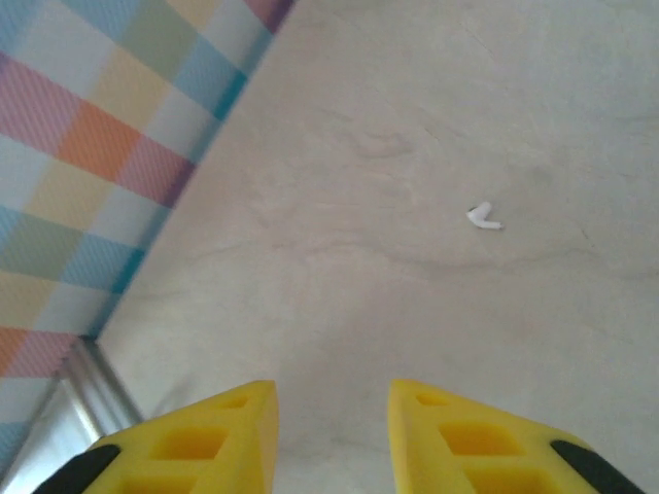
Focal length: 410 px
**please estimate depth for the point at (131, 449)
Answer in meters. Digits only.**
0.062

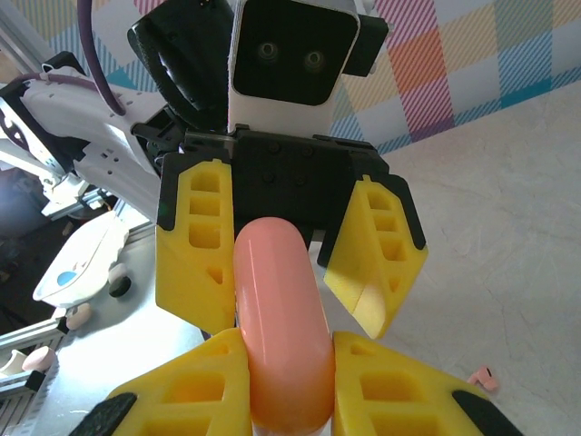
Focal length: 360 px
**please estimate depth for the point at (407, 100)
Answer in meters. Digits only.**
0.672

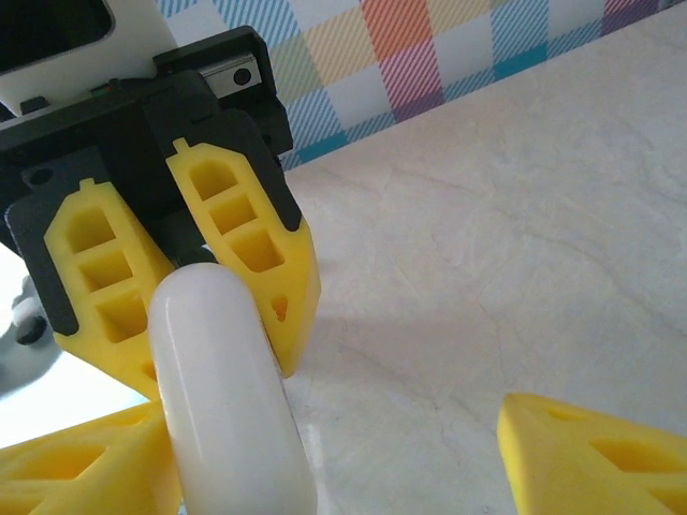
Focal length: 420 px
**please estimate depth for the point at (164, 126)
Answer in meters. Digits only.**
0.113

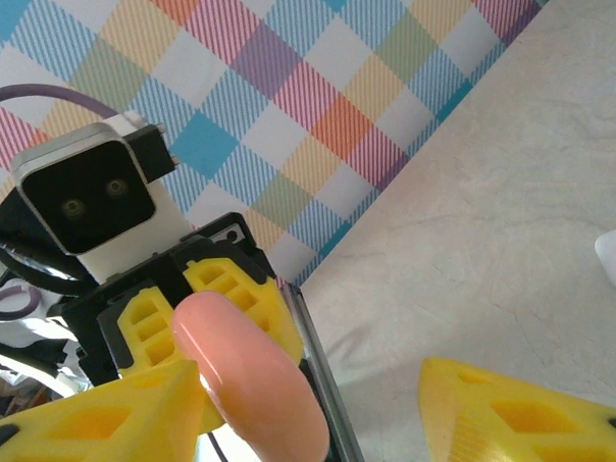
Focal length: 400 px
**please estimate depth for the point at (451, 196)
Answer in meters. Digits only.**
0.583

